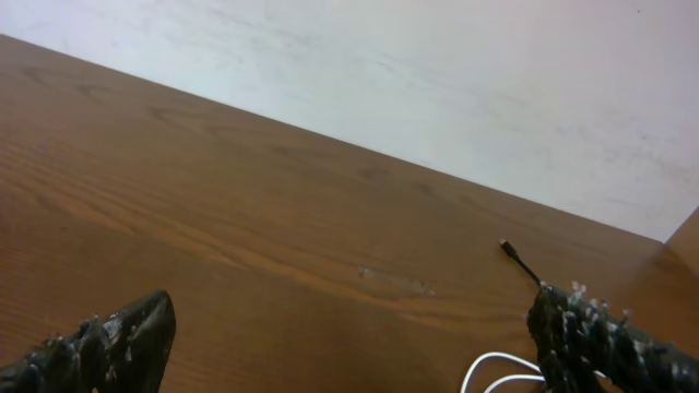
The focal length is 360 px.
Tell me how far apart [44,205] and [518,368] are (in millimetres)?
447

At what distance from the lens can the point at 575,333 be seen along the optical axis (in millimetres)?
74

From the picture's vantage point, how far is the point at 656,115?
1.753 ft

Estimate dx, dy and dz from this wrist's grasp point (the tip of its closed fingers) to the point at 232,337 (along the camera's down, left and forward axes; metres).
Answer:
(0.071, 0.084, 0.167)

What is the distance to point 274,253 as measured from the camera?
0.346 metres

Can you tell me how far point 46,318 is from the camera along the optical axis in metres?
0.237

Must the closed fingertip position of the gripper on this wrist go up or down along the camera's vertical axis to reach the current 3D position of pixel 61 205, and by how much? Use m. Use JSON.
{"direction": "up", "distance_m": 0.025}

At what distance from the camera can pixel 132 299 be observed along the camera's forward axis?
265mm

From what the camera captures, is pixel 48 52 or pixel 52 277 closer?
pixel 52 277

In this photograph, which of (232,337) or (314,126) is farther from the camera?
(314,126)

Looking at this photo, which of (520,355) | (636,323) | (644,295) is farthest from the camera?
(644,295)

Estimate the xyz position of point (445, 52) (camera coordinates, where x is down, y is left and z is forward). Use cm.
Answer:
(-21.3, -14.8, 52.9)

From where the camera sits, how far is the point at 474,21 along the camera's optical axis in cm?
50.4

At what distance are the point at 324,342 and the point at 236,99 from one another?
0.462 meters

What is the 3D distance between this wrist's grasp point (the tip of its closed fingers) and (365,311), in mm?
233

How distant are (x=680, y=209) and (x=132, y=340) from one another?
0.810 metres

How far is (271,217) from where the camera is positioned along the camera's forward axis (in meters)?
0.391

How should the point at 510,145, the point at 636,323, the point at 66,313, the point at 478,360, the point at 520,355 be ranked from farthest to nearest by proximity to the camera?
the point at 510,145
the point at 636,323
the point at 520,355
the point at 478,360
the point at 66,313

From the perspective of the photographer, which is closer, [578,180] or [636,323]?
[636,323]

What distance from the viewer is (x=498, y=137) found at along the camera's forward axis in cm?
58.0

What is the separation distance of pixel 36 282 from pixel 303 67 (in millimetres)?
438

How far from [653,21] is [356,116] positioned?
430 mm

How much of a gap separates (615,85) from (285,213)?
1.697 feet

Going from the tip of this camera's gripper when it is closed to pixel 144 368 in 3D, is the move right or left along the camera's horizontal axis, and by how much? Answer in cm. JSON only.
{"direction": "left", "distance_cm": 4.8}

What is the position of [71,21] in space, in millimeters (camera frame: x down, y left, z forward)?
(-286, 452, 578)

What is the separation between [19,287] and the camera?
24.9 centimetres

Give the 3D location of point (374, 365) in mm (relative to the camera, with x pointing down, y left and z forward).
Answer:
(133, -22, 276)
